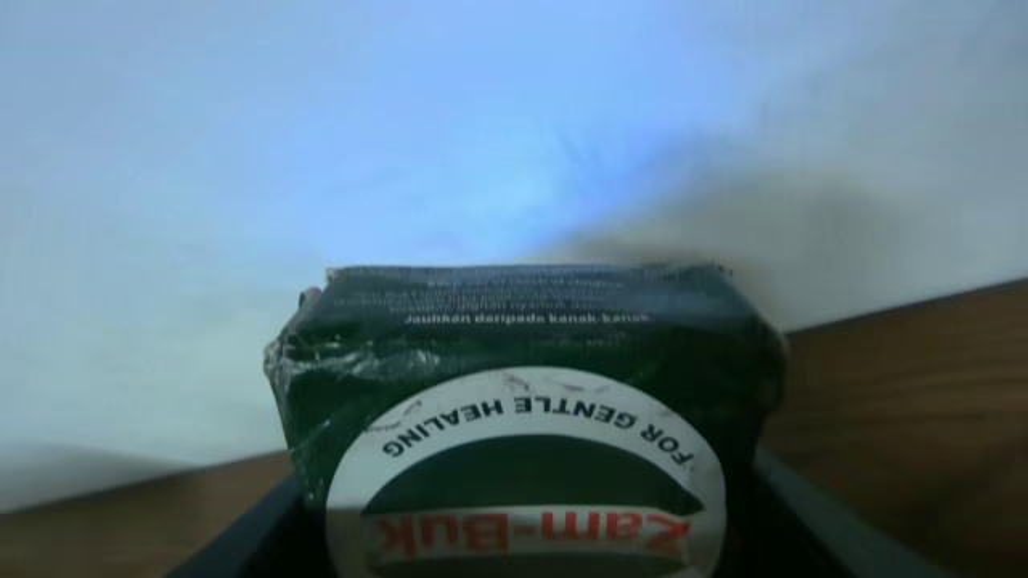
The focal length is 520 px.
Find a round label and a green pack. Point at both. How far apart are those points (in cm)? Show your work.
Round label: pixel (534, 474), depth ≈ 6.6 cm
Green pack: pixel (526, 407), depth ≈ 6.3 cm
Difference in the image plane ≈ 0.9 cm
Depth difference = 6.6 - 6.3 = 0.3 cm
Distance = sqrt(difference in the image plane^2 + depth difference^2) = sqrt(0.9^2 + 0.3^2) = 0.9 cm
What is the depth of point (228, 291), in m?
0.263
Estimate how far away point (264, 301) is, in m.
0.268
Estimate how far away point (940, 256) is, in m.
0.238
